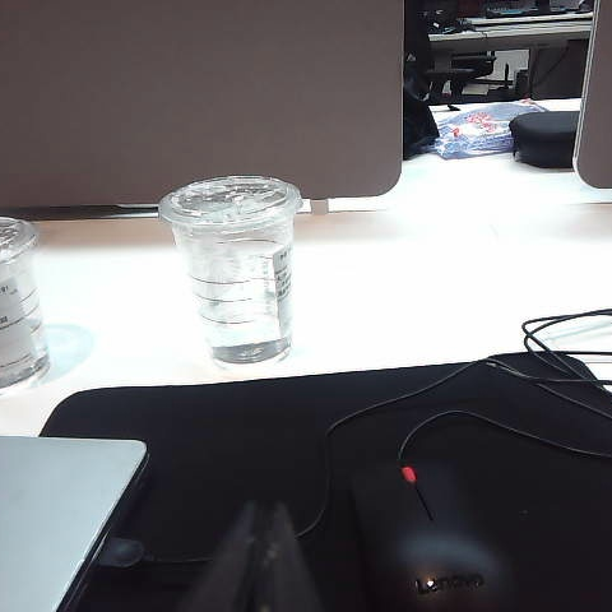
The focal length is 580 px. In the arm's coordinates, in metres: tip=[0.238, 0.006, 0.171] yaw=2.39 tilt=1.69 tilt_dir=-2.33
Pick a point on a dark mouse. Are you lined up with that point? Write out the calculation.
Dark mouse: at (430, 542)
Going straight down, the gripper lands: below the picture
Error right in the picture ≈ 0.047 m
Error up in the picture ≈ 0.112 m
Picture right, in the arm's axes = (cos(yaw), sin(yaw)) = (cos(2.39), sin(2.39)) = (-0.731, 0.683)
Picture up, in the arm's axes = (-sin(yaw), cos(yaw)) = (-0.683, -0.731)
Move = error right × picture right + error up × picture up = 0.047 × (-0.731, 0.683) + 0.112 × (-0.683, -0.731) = (-0.111, -0.050) m
New position = tip + move = (0.238, 0.006) + (-0.111, -0.050) = (0.127, -0.044) m
Distance to move = √((-0.111)² + (-0.050)²) = 0.122 m
Lined up (within 0.02 m)? 0.122 ≥ 0.02, so no
